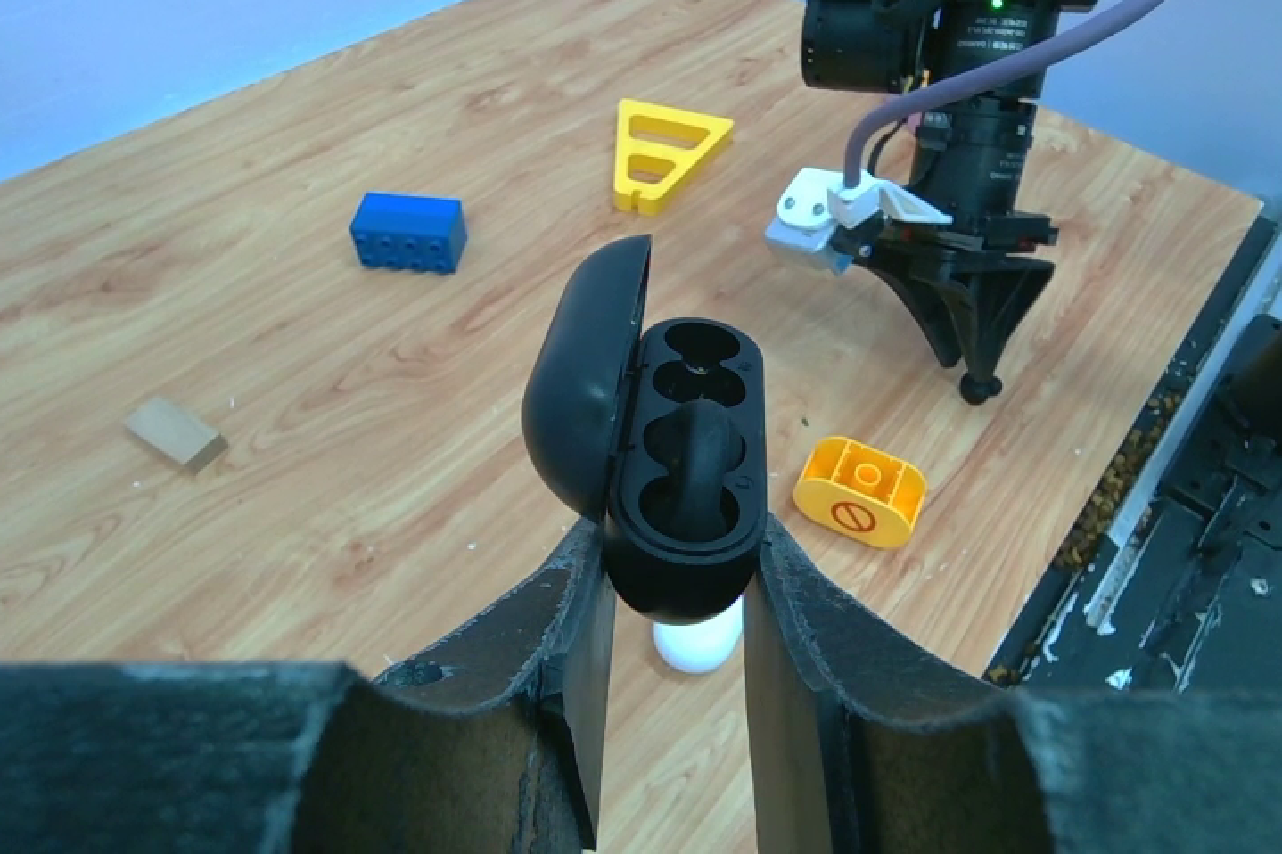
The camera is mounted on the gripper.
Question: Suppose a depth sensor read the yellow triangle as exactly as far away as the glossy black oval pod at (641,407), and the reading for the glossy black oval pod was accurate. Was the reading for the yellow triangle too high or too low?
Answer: too low

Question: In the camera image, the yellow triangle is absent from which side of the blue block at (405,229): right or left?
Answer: left

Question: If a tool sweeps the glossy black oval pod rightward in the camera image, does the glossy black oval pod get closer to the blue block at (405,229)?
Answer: no

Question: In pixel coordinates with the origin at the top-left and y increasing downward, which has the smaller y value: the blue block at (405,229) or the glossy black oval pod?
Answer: the blue block

